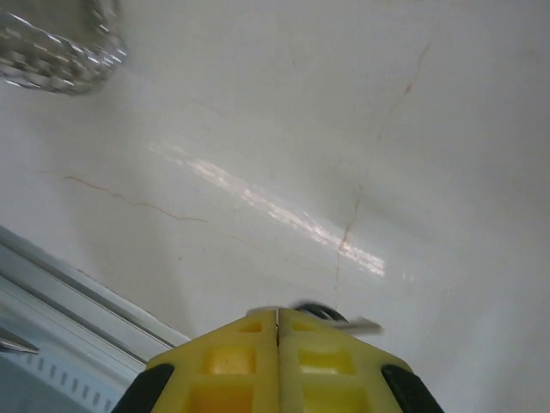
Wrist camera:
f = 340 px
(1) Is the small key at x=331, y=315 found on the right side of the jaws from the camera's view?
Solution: yep
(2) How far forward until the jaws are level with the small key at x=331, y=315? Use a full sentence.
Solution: Depth-wise, along the approach, the small key at x=331, y=315 lies in front of the fingers by 74mm.
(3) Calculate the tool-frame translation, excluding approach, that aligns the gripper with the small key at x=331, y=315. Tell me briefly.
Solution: The gripper should go 31mm to the right and 69mm down.
